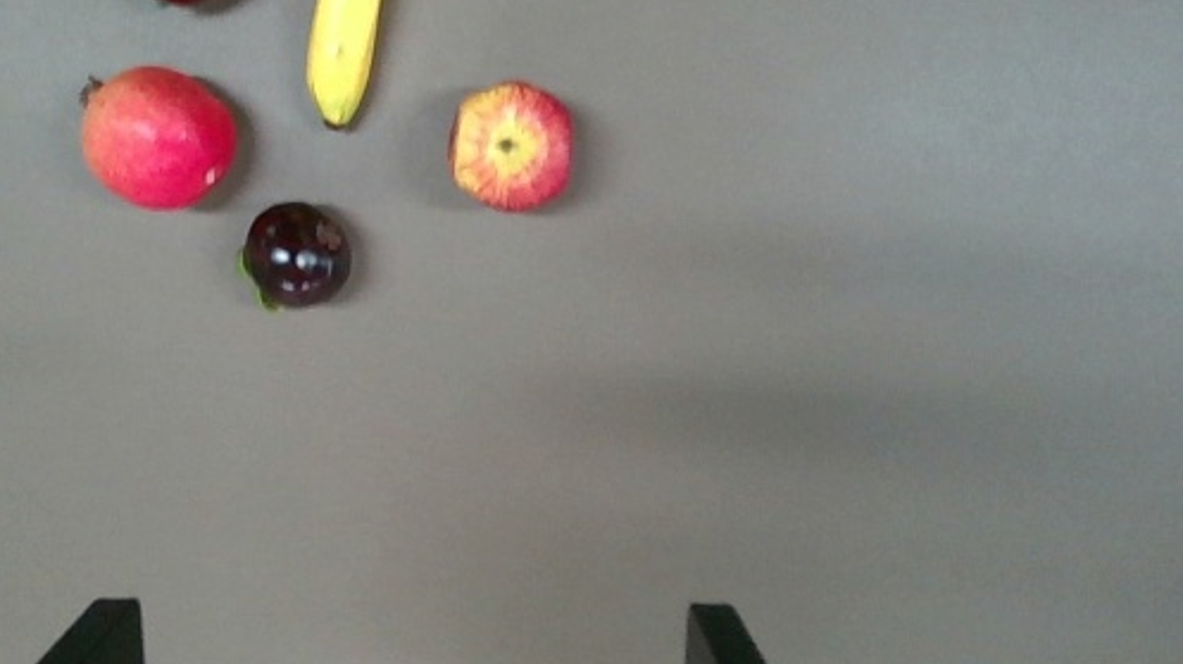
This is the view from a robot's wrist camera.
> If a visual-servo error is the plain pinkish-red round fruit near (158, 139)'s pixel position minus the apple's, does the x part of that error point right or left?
left
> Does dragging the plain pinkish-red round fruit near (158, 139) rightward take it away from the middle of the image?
no
